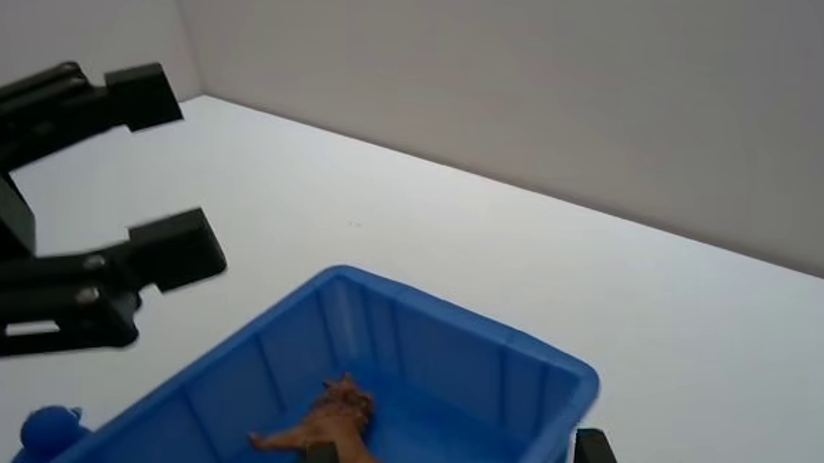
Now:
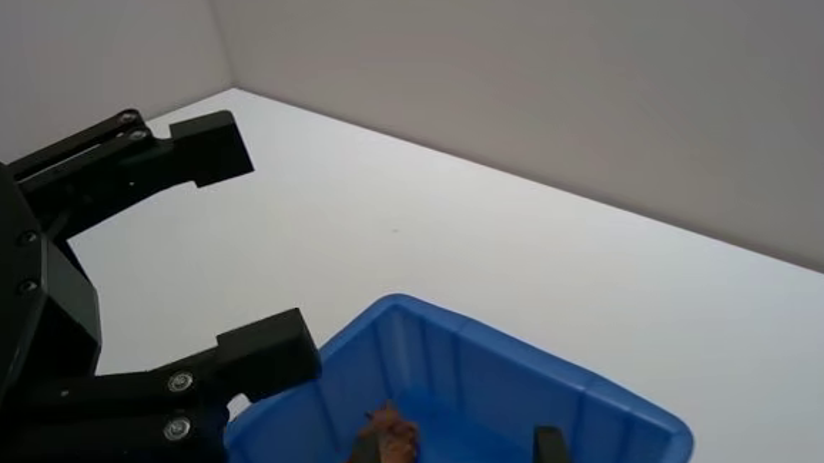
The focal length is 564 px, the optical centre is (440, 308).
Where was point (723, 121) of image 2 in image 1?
[653, 114]
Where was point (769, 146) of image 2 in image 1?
[695, 136]
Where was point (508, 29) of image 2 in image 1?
[458, 32]
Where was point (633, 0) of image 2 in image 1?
[568, 3]
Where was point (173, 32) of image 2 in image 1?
[147, 40]
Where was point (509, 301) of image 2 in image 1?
[457, 283]
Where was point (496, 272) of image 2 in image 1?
[447, 258]
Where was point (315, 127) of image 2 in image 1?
[283, 131]
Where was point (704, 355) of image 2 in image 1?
[636, 327]
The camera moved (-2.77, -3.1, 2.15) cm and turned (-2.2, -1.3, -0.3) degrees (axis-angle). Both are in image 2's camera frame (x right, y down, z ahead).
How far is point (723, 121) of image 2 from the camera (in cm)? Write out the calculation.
Same point in image 1: (653, 114)
Lens distortion: small
Without the rotation = (653, 114) rotated by (2.2, 1.3, 0.3) degrees = (672, 89)
Shift in x = 672 - 723 = -51 px
Pixels from centre = 672 - 440 = 232 px
Depth = (focal length · move right - pixels from centre · move ahead) / shift = (564 · (-2.77) - 232 · 2.15) / (-51) = (-1562.28 - 498.8) / (-51) = -2061.08 / (-51) = 40.4 cm
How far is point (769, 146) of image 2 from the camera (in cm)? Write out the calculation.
Same point in image 1: (695, 136)
Lens distortion: small
Without the rotation = (695, 136) rotated by (2.2, 1.3, 0.3) degrees = (715, 111)
Shift in x = 715 - 769 = -54 px
Pixels from centre = 715 - 440 = 275 px
Depth = (focal length · move right - pixels from centre · move ahead) / shift = (564 · (-2.77) - 275 · 2.15) / (-54) = (-1562.28 - 591.25) / (-54) = -2153.53 / (-54) = 39.9 cm
